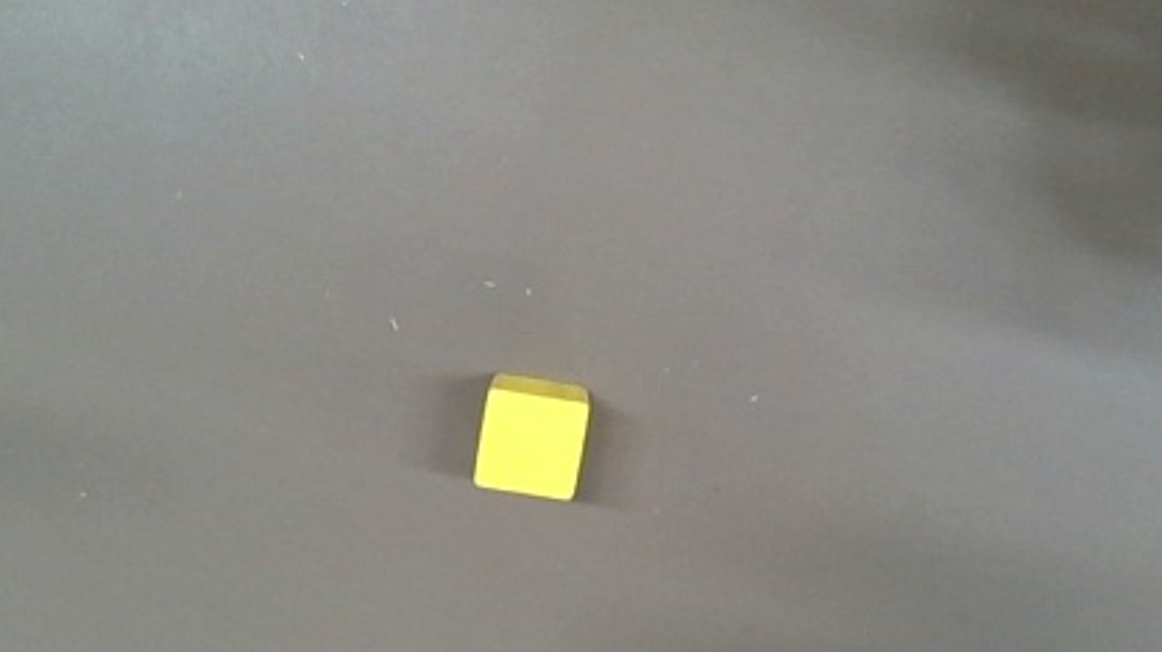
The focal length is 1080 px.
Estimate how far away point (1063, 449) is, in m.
0.572
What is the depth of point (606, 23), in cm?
54.3
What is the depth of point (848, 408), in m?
0.570
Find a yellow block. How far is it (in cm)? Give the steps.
Location: (539, 422)
Endpoints: (484, 428), (583, 445)
Size in pixels = sqrt((583 - 484)^2 + (445 - 428)^2) = 100 px
Physical size ≈ 4.8 cm
Distance = focal length * physical size / size in pixels = 1080 * 4.8 / 100 = 51.8 cm
